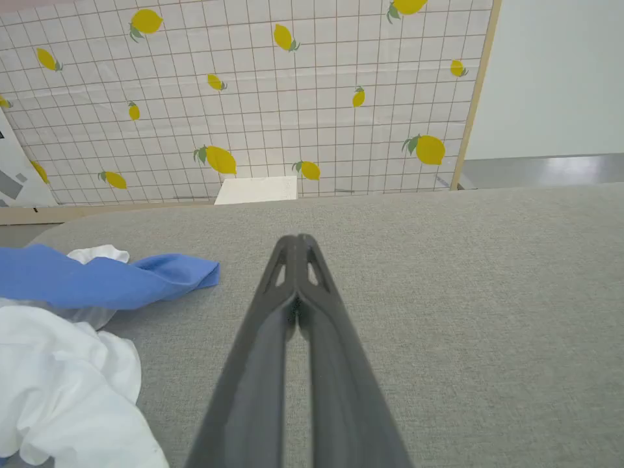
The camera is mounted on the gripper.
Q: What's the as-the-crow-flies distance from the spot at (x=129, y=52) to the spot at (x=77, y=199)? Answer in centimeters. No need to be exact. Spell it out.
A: Fifty-three centimetres
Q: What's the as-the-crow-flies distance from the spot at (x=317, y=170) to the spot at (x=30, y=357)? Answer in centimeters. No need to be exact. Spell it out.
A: Eighty-three centimetres
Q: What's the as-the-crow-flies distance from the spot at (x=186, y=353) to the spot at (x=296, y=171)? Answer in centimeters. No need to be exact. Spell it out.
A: Seventy-five centimetres
